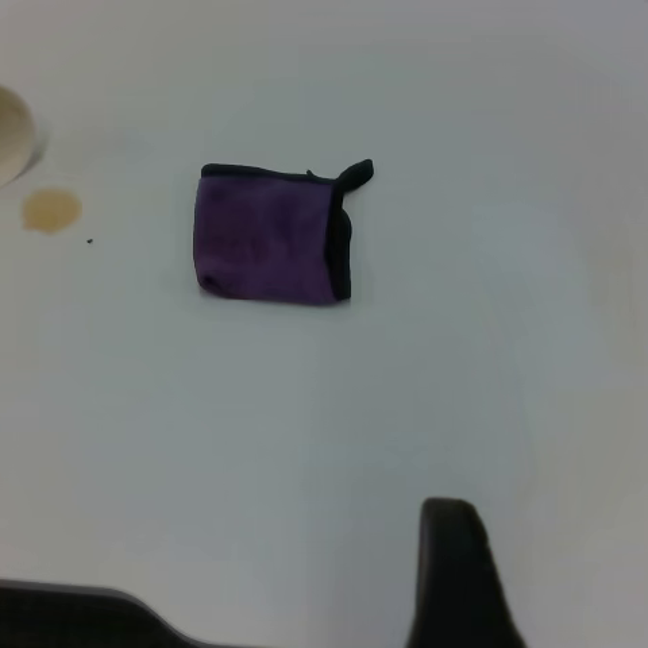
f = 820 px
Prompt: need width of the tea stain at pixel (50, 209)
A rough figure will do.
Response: 4 cm

